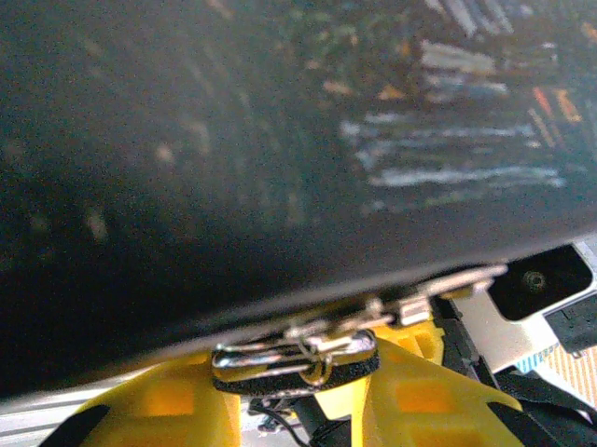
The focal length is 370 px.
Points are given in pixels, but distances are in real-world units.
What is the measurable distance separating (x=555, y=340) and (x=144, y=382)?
0.527 feet

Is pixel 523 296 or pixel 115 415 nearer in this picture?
pixel 115 415

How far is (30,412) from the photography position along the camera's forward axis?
0.990 feet

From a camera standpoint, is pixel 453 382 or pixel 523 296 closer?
pixel 453 382

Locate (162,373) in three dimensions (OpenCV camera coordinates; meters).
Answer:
(-0.026, 0.030, 0.073)

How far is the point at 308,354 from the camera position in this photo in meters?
0.07

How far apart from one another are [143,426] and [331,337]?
3.5 cm

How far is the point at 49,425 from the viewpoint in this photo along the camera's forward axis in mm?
323

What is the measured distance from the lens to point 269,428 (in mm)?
567

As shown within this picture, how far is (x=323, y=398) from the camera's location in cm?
13.4

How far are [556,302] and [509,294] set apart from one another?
0.02 meters

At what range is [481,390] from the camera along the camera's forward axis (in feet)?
0.22

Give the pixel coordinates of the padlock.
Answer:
[297, 362]

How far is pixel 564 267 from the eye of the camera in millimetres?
141

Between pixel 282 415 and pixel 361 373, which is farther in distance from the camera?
pixel 282 415

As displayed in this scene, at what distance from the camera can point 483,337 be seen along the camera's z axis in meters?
0.17

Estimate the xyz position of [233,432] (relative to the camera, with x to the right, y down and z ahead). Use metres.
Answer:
(-0.013, 0.046, 0.080)

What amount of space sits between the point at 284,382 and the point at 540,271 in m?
0.13
